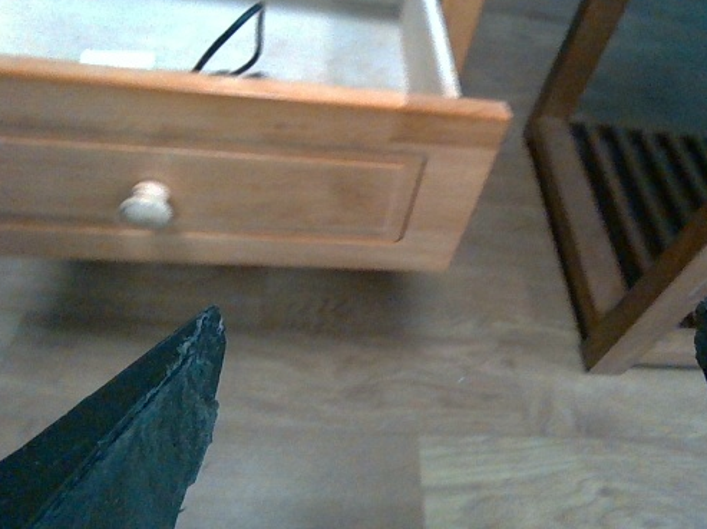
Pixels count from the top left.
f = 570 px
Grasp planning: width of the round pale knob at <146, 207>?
Looks like 2.3 cm.
